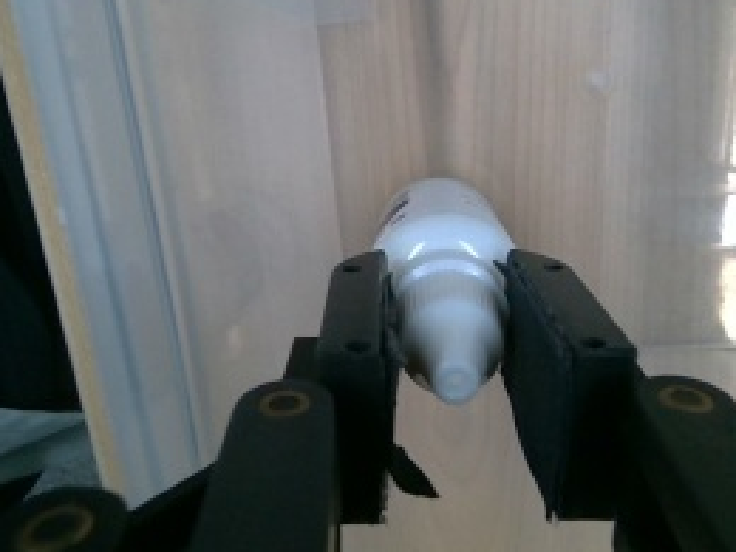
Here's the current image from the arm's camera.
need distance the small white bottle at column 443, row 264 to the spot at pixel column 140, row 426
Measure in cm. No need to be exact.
13 centimeters
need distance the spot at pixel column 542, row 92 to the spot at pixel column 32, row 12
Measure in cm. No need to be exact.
13 centimeters
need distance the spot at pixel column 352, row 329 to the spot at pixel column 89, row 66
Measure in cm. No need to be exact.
13 centimeters
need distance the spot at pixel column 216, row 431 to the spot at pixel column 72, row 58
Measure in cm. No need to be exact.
11 centimeters
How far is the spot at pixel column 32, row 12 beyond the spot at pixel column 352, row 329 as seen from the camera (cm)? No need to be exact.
8 centimeters
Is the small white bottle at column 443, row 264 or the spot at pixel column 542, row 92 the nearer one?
The small white bottle at column 443, row 264
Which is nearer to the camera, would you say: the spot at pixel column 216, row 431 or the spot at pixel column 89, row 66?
The spot at pixel column 89, row 66
